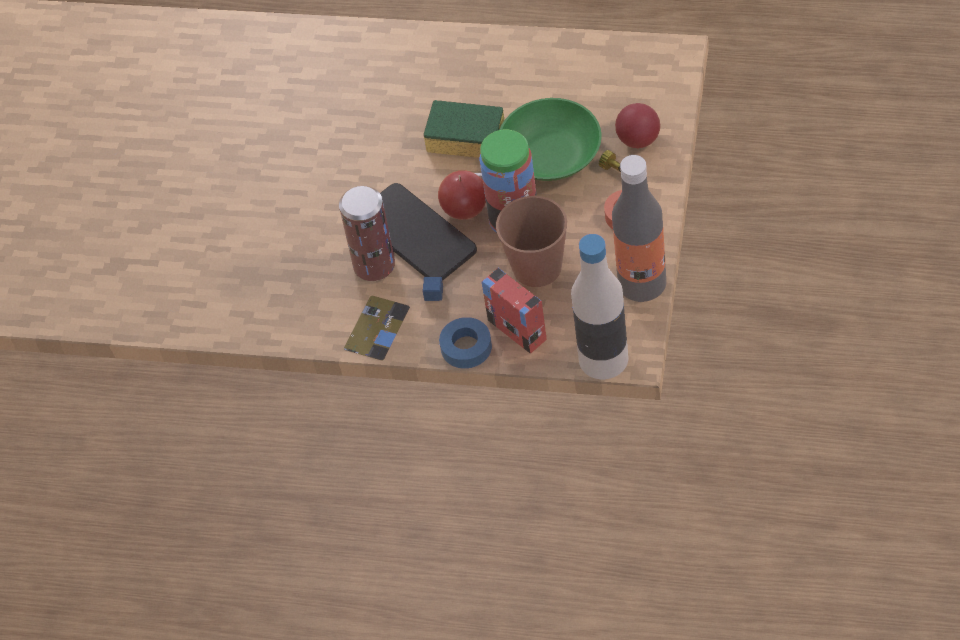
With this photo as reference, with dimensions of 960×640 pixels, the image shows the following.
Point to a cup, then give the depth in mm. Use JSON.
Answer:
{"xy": [533, 239], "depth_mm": 3208}

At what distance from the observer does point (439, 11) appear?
15.469ft

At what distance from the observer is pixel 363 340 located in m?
3.167

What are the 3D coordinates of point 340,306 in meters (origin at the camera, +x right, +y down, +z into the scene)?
(-0.173, -0.017, 3.201)

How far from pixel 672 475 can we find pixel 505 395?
31.4 centimetres

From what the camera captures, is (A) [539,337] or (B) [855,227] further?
(B) [855,227]

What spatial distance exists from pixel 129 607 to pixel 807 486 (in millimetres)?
1082

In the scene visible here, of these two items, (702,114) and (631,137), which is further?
(702,114)

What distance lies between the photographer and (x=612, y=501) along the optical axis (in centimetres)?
408.1

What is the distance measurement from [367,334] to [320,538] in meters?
0.985

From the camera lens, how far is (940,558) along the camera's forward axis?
396.6cm

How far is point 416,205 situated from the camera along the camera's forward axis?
10.730ft

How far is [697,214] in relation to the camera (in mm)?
4391

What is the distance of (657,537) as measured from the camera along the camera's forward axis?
4.035 m

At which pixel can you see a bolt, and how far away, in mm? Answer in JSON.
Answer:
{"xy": [609, 161], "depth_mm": 3271}

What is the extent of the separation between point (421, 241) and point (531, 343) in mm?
220

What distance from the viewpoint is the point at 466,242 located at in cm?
322.9

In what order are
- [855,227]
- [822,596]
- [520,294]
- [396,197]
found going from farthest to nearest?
[855,227]
[822,596]
[396,197]
[520,294]

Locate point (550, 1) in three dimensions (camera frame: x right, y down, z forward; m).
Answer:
(0.128, -0.580, 4.703)
